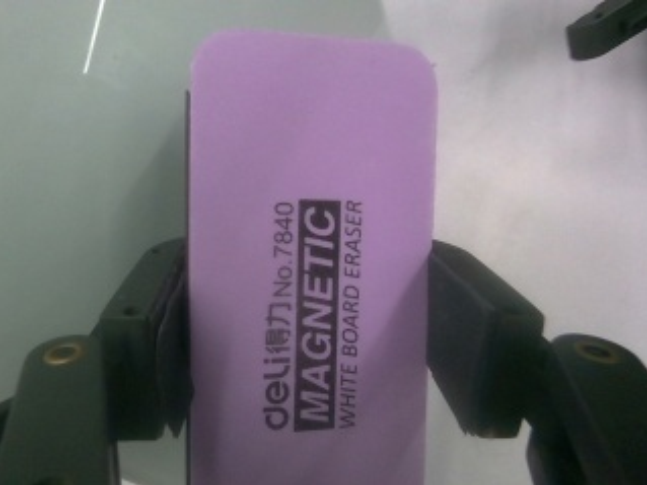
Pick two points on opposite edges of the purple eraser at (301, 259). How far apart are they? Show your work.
Physical size ≈ 4.3 cm
Edges: (189, 259), (424, 259)
Size in the image = 424 − 189 = 235 px
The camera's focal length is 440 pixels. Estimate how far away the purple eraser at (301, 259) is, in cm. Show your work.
Distance from the camera = focal length × physical size / size in the image = 440 × 4.3 / 235 = 8.1 cm
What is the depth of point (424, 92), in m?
0.08
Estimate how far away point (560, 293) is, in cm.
20.7
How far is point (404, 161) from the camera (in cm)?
8.2
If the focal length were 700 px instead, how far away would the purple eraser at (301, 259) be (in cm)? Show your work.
Distance from the camera = focal length × physical size / size in the image = 700 × 4.3 / 235 = 12.8 cm
